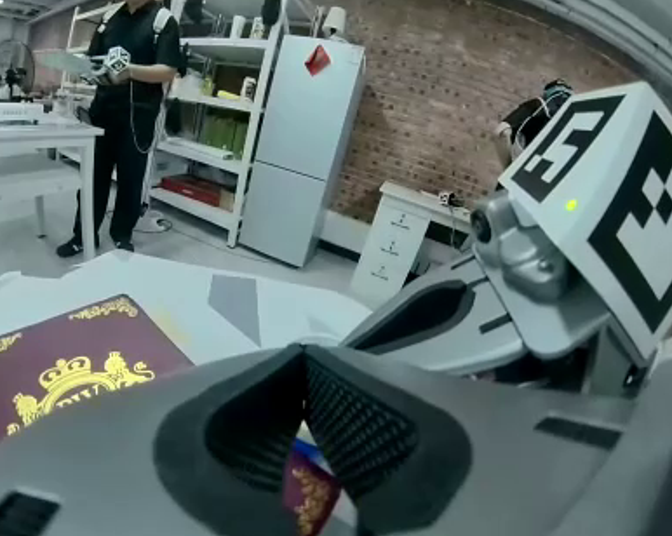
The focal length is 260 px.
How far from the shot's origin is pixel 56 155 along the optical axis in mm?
1925

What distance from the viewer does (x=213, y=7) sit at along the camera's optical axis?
4.248 feet

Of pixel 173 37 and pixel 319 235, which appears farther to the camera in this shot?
pixel 319 235

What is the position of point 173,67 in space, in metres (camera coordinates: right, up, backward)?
(-0.733, 0.906, -0.828)

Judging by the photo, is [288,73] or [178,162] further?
[178,162]

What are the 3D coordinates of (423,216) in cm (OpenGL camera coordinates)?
(53.5, 29.6, -155.1)

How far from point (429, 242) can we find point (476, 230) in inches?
79.15

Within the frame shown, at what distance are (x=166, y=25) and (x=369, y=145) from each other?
1603mm

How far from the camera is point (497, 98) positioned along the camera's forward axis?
1579mm

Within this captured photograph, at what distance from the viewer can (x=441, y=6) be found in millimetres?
1347

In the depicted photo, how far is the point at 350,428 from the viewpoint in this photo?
91mm

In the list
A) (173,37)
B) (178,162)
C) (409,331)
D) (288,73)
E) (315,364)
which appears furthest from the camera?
(178,162)

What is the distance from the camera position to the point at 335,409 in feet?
0.312

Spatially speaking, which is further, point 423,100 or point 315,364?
point 423,100

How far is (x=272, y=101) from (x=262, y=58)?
0.496 m

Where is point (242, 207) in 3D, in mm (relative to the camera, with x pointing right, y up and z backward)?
(-646, 409, -1711)

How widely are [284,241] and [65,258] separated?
137.0 centimetres

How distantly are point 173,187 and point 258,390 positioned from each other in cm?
234.6

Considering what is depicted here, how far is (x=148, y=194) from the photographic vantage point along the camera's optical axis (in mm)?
1802

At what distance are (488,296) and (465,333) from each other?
0.022 metres

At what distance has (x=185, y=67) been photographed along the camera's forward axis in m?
1.298

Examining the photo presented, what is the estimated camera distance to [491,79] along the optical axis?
1527 millimetres

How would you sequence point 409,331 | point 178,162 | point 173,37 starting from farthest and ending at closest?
point 178,162
point 173,37
point 409,331
